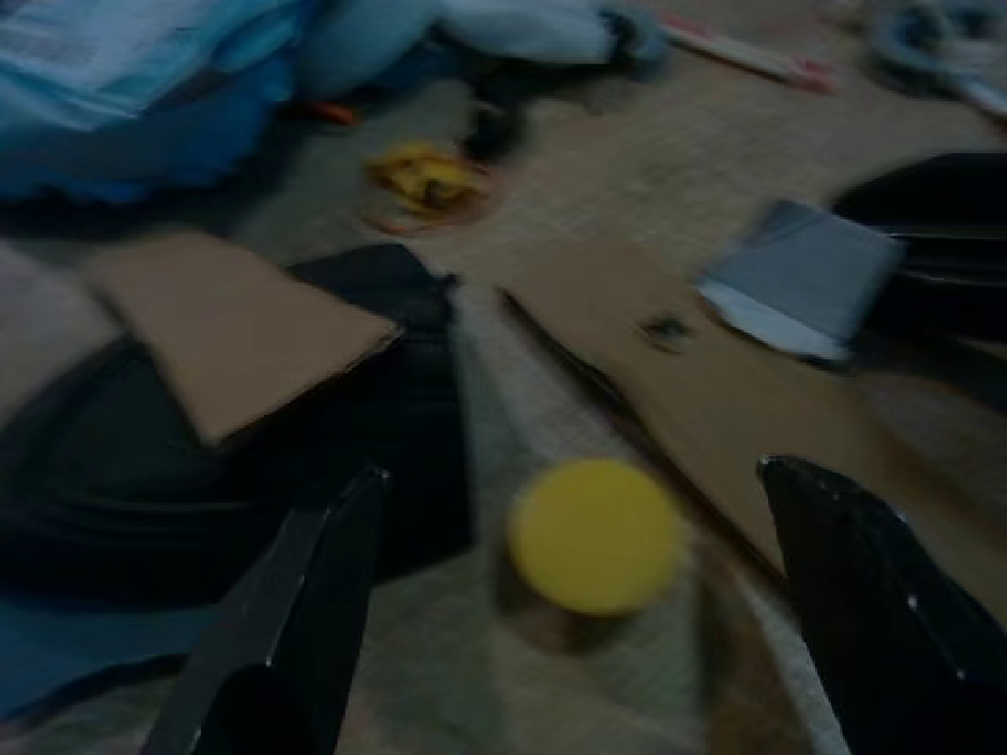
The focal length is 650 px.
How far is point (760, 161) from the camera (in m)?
0.23
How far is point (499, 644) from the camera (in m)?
0.13
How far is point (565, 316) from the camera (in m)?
0.17
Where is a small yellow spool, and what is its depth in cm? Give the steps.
Pixel: (595, 535)
Endpoints: (520, 498), (673, 575)
Apparent size = sqrt((673 - 520)^2 + (575 - 498)^2) = 171 px
Real size: about 3.2 cm
Distance = focal length * real size / apparent size = 650 * 3.2 / 171 = 12.2 cm
